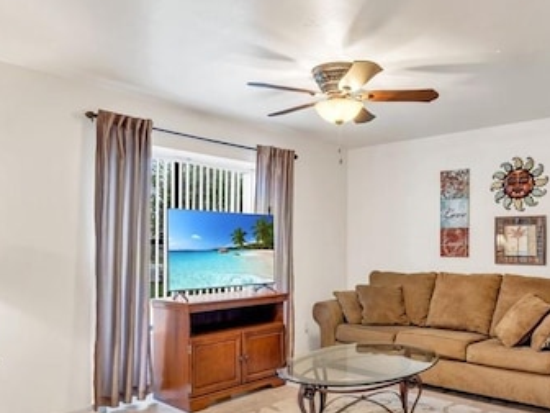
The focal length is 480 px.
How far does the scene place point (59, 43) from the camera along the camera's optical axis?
2.97m

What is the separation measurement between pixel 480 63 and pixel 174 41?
6.20ft

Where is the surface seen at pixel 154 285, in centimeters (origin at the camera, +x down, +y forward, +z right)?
(67, 400, -98)

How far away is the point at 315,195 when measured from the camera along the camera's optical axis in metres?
5.37

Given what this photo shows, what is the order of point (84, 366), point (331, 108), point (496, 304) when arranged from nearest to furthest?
1. point (331, 108)
2. point (84, 366)
3. point (496, 304)

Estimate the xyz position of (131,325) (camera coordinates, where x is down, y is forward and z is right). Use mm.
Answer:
(896, 3600, -1057)

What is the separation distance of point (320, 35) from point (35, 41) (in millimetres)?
1646

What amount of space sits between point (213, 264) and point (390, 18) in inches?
91.2

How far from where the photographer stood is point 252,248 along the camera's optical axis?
424cm

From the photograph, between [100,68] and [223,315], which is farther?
[223,315]

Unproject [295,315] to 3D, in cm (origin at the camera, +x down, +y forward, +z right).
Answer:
(117, 501, 23)

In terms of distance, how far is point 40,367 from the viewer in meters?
3.29

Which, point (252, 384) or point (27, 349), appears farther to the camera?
point (252, 384)

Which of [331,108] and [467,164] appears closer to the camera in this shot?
[331,108]

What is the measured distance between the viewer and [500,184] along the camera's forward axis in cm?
454

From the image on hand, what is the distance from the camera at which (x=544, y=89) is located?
3499mm

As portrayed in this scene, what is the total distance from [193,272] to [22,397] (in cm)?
140

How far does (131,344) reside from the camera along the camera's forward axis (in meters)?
3.57

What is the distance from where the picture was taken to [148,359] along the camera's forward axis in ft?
12.0

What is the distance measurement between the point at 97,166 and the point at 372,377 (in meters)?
2.38

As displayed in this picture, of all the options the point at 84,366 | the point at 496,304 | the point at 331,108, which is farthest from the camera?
the point at 496,304

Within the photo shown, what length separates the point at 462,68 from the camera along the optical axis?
314 cm

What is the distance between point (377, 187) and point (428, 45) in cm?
285
